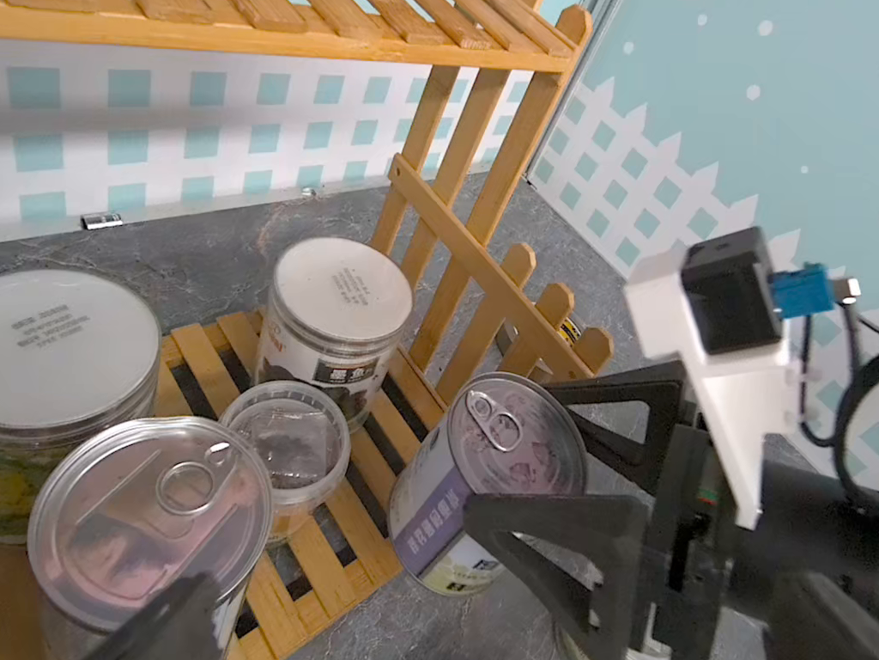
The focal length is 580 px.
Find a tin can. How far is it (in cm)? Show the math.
Location: (504, 444)
Opposite edges: (401, 561), (558, 404)
Size in pixels = sqrt((558 - 401)^2 + (561 - 404)^2) = 222 px
True size: about 10.8 cm
Distance from the camera = focal length * true size / size in pixels = 580 * 10.8 / 222 = 28.2 cm
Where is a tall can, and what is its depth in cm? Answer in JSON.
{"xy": [154, 505], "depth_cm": 20.6}
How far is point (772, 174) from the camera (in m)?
0.67
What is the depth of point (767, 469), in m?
0.23
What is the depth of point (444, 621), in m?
0.36
